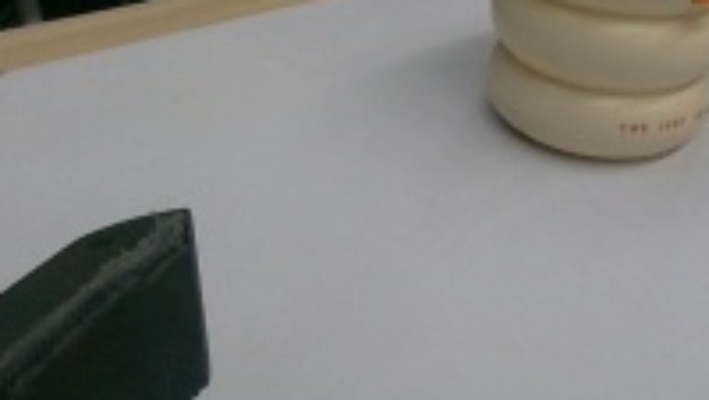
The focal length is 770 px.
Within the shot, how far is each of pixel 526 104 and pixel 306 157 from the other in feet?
0.307

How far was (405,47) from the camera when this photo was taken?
1.348 ft

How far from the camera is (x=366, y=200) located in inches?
11.88

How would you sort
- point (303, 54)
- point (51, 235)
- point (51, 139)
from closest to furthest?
1. point (51, 235)
2. point (51, 139)
3. point (303, 54)

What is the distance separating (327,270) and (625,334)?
10.2 cm

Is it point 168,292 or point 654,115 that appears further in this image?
point 654,115

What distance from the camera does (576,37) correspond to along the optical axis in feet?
0.935

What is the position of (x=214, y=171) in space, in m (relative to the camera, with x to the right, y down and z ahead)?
(-0.053, -0.011, 0.318)

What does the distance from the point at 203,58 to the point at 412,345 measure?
21.8cm

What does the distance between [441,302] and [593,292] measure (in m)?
0.053

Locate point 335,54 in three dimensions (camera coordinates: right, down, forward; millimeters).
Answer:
(-8, -75, 405)

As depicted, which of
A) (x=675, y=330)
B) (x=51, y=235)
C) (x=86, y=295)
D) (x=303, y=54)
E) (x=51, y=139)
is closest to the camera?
(x=86, y=295)

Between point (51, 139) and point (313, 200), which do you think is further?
point (51, 139)

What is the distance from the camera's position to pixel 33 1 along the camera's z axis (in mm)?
1617

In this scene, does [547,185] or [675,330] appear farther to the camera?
[547,185]

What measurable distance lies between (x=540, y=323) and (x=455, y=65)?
0.188 meters

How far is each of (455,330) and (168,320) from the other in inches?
6.79

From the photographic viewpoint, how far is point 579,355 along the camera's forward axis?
23.2cm

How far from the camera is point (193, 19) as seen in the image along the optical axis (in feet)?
1.600

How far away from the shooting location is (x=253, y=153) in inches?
12.96

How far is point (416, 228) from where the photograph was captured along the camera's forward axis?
286 mm

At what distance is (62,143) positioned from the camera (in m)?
0.337

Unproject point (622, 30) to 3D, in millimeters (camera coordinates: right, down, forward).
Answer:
(101, -65, 279)
